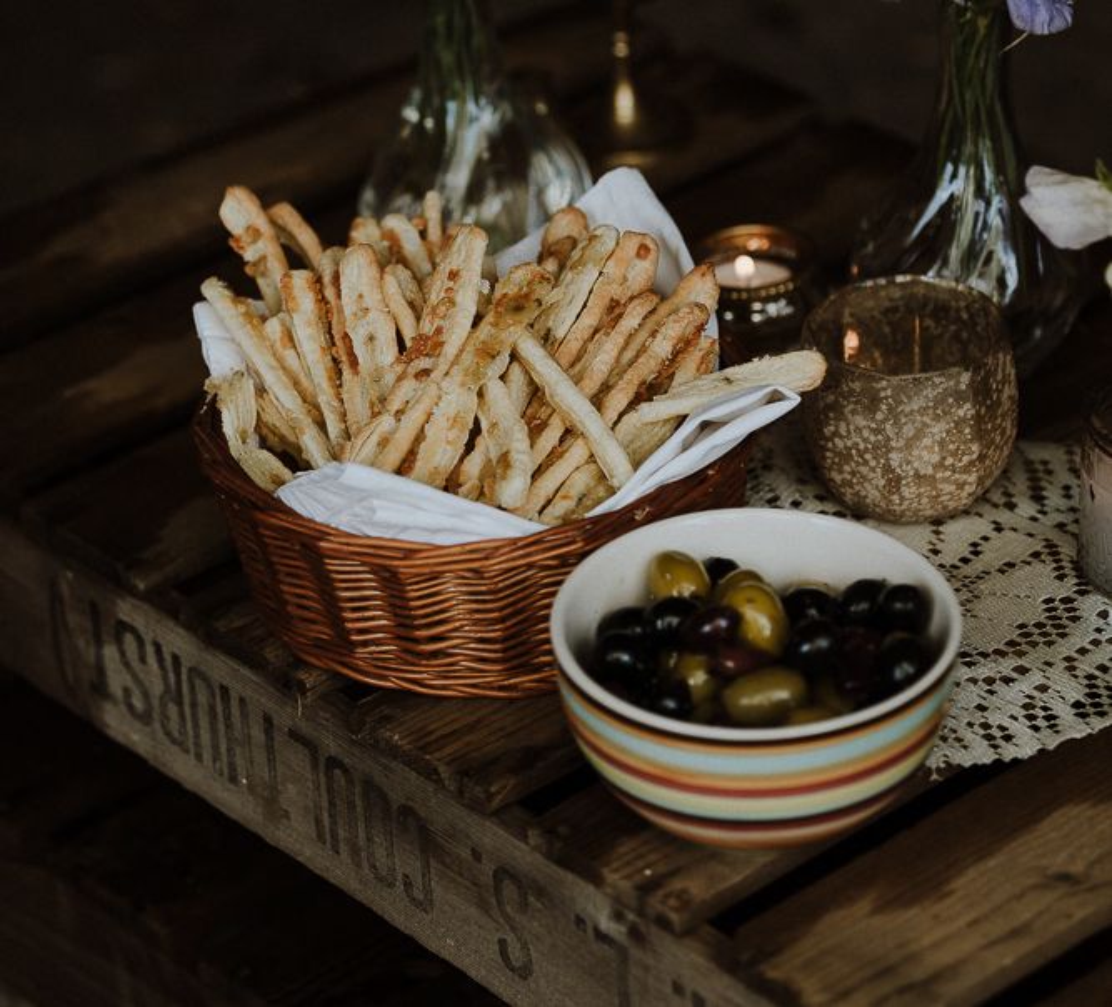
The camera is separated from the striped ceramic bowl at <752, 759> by 42.1 inches.
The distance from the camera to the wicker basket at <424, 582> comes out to 46.2 inches.
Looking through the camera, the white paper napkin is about 45.8 inches away.
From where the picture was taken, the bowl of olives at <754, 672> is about 43.4 inches away.
